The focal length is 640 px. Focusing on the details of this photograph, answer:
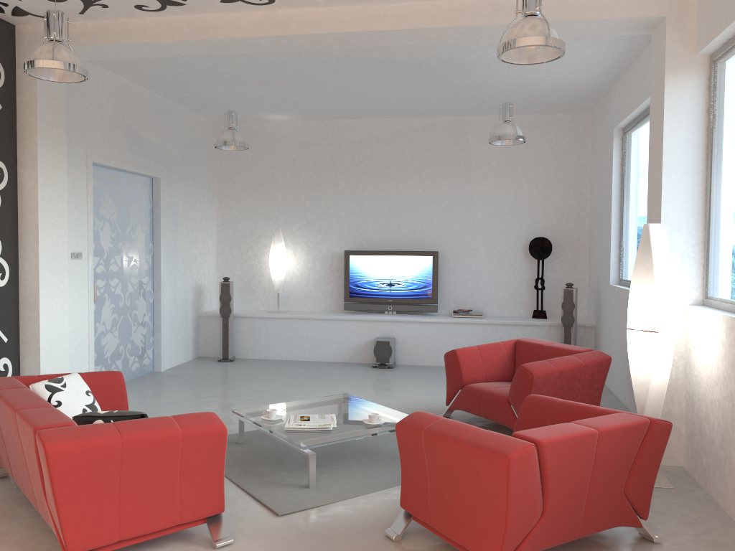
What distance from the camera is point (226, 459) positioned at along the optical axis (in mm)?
4760

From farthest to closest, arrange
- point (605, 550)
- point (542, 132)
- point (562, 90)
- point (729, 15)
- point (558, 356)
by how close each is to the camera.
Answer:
1. point (542, 132)
2. point (562, 90)
3. point (558, 356)
4. point (729, 15)
5. point (605, 550)

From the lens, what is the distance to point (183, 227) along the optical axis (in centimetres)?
871

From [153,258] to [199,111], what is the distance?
2.28 metres

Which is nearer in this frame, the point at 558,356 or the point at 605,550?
the point at 605,550

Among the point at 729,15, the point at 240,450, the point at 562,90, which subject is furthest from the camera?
the point at 562,90

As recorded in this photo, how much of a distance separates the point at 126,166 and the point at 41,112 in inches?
67.0

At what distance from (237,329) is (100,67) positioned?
397 centimetres

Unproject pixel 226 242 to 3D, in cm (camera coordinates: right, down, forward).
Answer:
(-217, -51, 980)

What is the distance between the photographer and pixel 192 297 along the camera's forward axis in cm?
903

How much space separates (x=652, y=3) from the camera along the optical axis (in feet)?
15.2

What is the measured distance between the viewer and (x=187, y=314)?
8.88m

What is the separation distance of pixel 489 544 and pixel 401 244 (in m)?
6.62

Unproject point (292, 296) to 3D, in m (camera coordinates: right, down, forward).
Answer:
(-1.14, 0.32, 9.65)

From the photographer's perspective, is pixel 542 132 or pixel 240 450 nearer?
pixel 240 450

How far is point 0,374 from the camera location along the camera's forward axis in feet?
17.7

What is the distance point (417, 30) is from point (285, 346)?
528cm

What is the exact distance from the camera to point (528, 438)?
2.91 m

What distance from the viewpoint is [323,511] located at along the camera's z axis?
12.7 feet

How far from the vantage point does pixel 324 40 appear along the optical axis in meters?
5.23

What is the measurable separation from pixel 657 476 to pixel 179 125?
7.02m

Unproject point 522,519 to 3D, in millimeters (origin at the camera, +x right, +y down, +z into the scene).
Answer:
(705, 1114, 2902)
